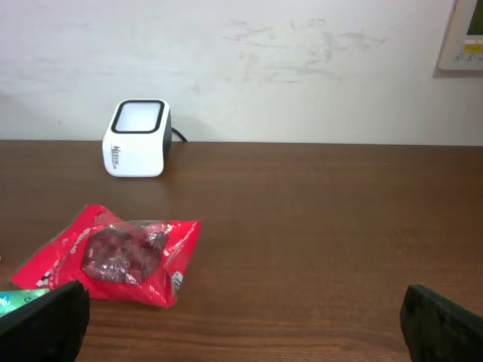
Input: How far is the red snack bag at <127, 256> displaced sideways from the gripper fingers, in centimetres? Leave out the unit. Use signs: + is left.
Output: 10.4
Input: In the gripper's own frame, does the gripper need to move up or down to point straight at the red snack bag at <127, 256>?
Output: down
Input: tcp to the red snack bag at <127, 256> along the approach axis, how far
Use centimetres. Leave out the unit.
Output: 16.2
